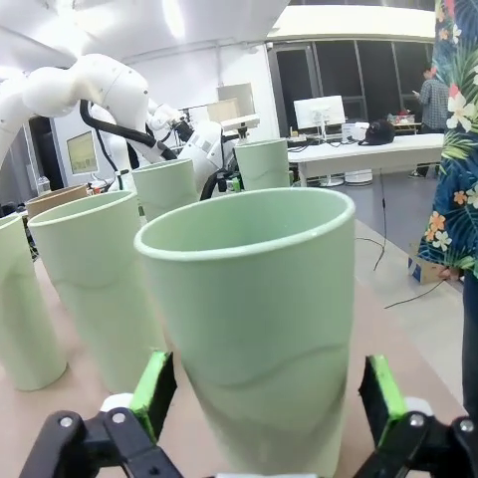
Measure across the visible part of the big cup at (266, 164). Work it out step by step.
Actual span ≈ 8.0 cm
Opposite edges: (239, 167), (288, 162)
Span in pixels = √((288 − 239)² + (167 − 162)²) = 49 px
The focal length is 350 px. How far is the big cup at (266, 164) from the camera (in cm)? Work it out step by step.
Depth = focal length × actual span ÷ span in pixels = 350 × 8.0 ÷ 49 = 57.1 cm
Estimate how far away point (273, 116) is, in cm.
582.9
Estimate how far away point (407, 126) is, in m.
5.517
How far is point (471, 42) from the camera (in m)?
0.323
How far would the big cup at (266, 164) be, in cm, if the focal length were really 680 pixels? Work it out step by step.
Depth = focal length × actual span ÷ span in pixels = 680 × 8.0 ÷ 49 = 111.0 cm
